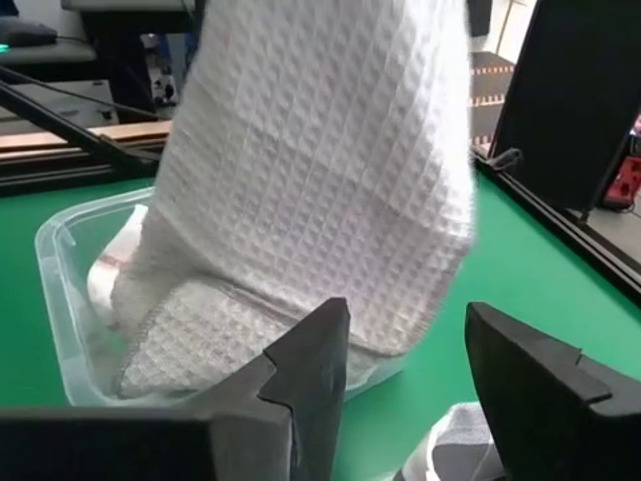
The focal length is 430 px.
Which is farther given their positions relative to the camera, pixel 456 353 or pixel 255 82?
pixel 456 353

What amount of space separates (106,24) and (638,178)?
7.412 feet

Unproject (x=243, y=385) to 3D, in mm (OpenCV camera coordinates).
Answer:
(-11, 21, 65)

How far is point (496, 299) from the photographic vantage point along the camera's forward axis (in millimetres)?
465

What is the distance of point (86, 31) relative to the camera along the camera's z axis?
0.85 m

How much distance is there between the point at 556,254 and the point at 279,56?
19.49 inches

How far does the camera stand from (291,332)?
8.5cm

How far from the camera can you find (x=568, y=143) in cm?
183.2

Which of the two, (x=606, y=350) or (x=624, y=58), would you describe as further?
(x=624, y=58)

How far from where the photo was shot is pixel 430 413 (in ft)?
1.20

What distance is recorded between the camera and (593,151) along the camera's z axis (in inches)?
70.98

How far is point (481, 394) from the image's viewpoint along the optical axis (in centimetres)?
9.0

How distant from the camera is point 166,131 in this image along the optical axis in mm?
728

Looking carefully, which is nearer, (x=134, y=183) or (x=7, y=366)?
(x=7, y=366)

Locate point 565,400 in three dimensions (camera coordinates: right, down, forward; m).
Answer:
(0.035, 0.023, 0.059)

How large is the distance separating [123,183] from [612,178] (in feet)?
7.12

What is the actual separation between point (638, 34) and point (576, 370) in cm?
196.9
